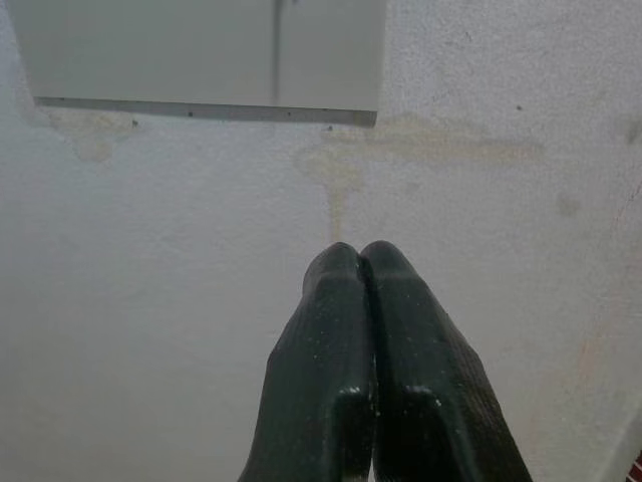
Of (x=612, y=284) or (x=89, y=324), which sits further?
(x=89, y=324)

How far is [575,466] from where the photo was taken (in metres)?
0.405

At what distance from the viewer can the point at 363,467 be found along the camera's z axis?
0.200ft

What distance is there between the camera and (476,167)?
0.977ft

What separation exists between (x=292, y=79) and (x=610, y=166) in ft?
0.761

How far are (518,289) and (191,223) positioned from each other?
0.941 feet

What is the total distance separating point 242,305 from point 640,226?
13.16 inches

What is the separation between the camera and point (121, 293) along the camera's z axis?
1.359ft

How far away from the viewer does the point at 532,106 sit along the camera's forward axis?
27.4 cm

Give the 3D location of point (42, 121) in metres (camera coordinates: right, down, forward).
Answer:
(-0.238, -0.099, 0.343)

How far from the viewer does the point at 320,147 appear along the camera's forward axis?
31.1cm

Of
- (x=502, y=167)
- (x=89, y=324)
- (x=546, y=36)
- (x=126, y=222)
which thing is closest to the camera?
(x=546, y=36)

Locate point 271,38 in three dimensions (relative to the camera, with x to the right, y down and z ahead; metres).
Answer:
(-0.035, -0.138, 0.280)

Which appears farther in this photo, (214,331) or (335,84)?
(214,331)

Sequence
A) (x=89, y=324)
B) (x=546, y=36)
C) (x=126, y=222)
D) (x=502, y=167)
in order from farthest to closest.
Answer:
(x=89, y=324) > (x=126, y=222) > (x=502, y=167) > (x=546, y=36)

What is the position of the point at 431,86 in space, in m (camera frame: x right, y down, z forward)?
(0.076, -0.104, 0.279)

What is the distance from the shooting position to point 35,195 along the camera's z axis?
0.379 meters

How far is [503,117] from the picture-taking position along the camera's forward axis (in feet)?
0.920

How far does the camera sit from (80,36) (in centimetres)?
30.4

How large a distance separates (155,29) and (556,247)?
0.342 metres

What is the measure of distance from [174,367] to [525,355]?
1.173ft

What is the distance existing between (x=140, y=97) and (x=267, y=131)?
0.105 meters

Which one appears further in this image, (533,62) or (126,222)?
(126,222)
